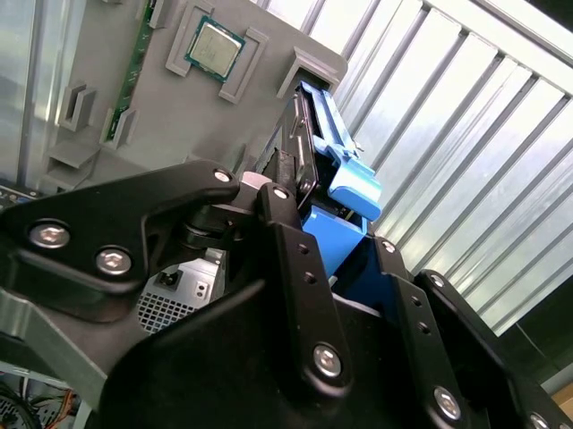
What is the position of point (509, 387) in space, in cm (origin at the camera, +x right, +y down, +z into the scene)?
(5.3, 4.2, 8.3)

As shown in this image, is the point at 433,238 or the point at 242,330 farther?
the point at 433,238

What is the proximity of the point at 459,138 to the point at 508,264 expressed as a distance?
0.600ft

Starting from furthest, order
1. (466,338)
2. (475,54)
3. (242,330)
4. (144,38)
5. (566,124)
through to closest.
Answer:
(566,124) > (475,54) > (144,38) > (466,338) > (242,330)

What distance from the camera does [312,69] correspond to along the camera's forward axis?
0.894 feet

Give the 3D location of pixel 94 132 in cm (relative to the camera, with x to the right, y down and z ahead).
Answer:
(-17.7, -7.4, 32.7)

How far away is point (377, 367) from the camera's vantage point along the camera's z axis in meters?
0.076

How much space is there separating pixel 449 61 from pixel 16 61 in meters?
0.375

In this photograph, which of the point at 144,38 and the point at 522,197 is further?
the point at 522,197

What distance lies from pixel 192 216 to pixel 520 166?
369mm

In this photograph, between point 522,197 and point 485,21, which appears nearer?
point 485,21

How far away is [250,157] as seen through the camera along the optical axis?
338 millimetres

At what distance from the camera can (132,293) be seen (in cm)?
6.5

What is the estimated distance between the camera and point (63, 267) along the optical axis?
6.1cm

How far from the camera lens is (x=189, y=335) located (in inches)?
2.50

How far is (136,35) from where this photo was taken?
11.24 inches

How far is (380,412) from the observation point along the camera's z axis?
2.63 inches

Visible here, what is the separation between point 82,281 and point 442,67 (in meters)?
0.331

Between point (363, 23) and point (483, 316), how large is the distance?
1.283 feet

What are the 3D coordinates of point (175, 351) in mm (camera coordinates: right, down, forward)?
(-19, 24, 60)

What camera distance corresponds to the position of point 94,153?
328mm

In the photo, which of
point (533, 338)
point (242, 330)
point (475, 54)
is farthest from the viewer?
point (533, 338)

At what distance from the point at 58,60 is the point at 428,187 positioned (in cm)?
36.5
